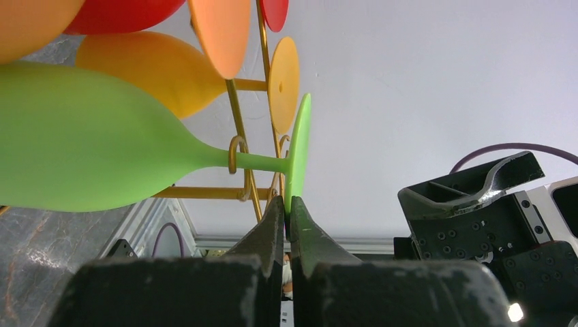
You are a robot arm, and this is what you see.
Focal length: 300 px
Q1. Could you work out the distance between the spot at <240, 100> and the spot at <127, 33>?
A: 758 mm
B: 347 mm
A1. B

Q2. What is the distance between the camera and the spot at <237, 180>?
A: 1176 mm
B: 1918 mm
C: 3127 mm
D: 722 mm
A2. D

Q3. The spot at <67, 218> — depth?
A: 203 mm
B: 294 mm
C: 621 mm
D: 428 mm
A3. D

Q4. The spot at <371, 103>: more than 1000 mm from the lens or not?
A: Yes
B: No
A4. B

